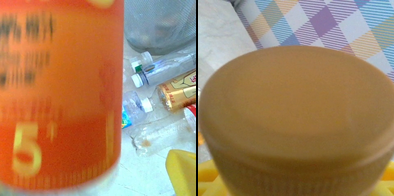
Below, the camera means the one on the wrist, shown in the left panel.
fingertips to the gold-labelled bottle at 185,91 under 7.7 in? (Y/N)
N
